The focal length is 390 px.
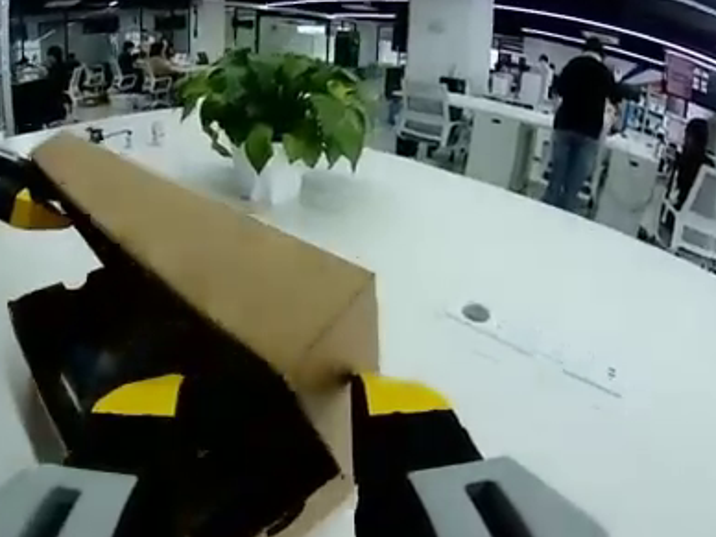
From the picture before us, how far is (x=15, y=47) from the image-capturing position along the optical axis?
3.51 m

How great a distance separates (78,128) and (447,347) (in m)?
1.53

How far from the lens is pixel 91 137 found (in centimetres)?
98.7

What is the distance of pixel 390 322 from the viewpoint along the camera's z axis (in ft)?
1.56

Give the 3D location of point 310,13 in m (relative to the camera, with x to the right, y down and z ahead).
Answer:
(-0.570, -3.972, 5.136)

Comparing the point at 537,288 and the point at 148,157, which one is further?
the point at 148,157

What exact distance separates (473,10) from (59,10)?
6509mm

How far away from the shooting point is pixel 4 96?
1215 millimetres

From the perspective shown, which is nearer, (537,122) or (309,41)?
(537,122)

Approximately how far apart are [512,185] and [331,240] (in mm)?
2795

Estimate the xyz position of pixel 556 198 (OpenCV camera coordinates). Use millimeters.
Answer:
(1483, -441, 2567)

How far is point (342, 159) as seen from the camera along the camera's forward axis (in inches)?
41.51

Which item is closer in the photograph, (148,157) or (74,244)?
(74,244)

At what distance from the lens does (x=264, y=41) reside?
17.361 feet

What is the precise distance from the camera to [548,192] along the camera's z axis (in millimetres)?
2588

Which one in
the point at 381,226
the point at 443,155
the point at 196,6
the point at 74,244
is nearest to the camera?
the point at 74,244

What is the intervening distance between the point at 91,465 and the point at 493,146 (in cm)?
321.7

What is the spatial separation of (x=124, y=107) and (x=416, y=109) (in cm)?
388.1

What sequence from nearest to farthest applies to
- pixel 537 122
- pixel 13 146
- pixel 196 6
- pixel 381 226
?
pixel 381 226 → pixel 13 146 → pixel 537 122 → pixel 196 6

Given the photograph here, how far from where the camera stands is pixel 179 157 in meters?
0.92

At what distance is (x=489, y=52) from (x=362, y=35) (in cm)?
208.4

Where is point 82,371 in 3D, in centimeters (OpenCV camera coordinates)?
(-23.3, 10.3, 27.2)

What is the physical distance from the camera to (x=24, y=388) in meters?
0.26
